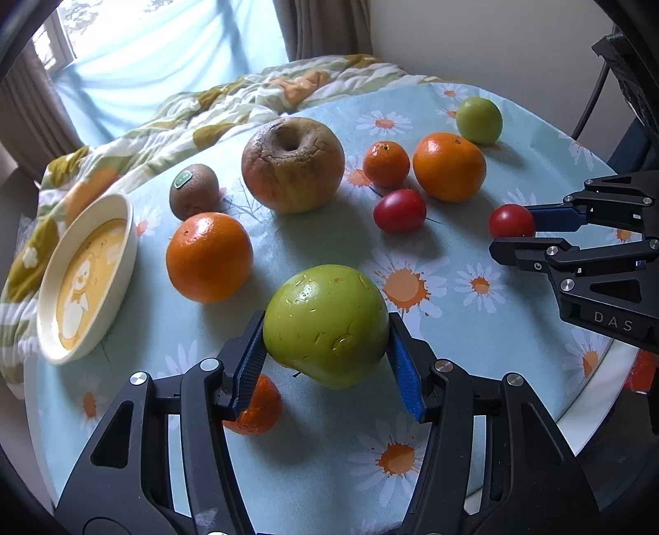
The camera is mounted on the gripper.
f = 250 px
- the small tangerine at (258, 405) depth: 3.9 inches
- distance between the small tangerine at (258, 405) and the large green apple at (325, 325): 2.2 inches
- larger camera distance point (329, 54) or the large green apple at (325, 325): point (329, 54)
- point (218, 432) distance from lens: 1.9 inches
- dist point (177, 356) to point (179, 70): 58.8 inches
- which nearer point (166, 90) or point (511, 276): point (511, 276)
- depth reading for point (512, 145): 8.5 inches
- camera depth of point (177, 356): 5.6 inches
